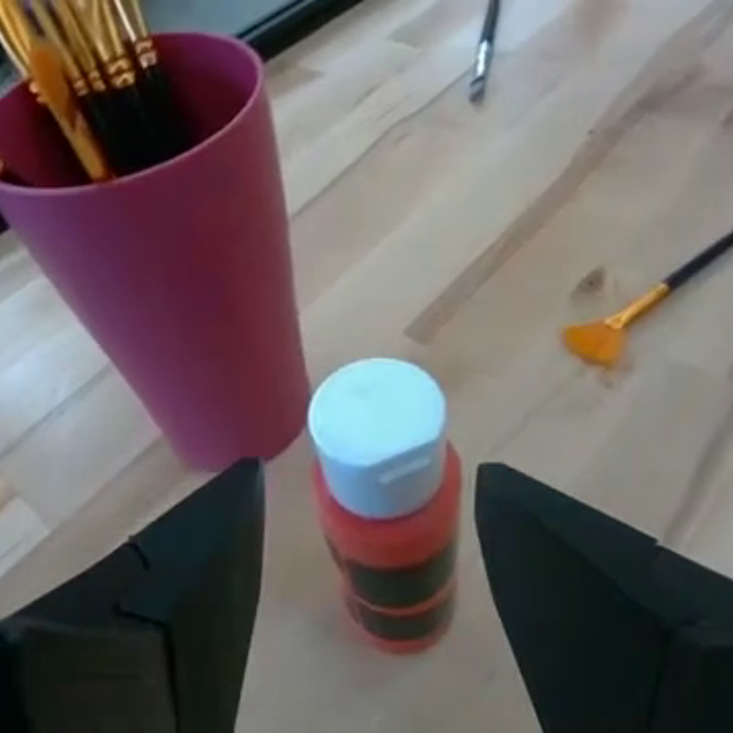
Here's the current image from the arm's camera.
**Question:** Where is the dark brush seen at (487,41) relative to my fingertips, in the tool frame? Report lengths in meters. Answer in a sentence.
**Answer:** It's 0.099 m to the right, 0.110 m up and 0.362 m forward in the gripper's frame.

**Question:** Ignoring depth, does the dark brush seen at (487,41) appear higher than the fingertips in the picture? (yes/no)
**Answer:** Yes.

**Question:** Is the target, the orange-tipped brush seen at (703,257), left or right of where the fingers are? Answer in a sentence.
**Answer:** Measured against the claw, the orange-tipped brush seen at (703,257) lies right.

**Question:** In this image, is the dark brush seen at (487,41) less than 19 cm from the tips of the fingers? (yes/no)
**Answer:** no

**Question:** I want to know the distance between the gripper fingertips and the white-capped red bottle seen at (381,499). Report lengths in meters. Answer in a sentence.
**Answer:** From the end effector fingertips to the white-capped red bottle seen at (381,499) it is 0.021 m.

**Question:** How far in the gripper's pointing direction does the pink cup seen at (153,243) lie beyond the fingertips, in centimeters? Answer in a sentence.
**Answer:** The fingertips would draw even with the pink cup seen at (153,243) after a forward move of 5.9 cm.

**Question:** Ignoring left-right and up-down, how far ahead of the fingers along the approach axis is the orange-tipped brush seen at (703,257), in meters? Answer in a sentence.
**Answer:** The along-axis distance from the fingertips to the orange-tipped brush seen at (703,257) works out to 0.175 m.

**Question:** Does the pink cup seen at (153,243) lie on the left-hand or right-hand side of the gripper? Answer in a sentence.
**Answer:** In this image, the pink cup seen at (153,243) sits on the gripper's left.

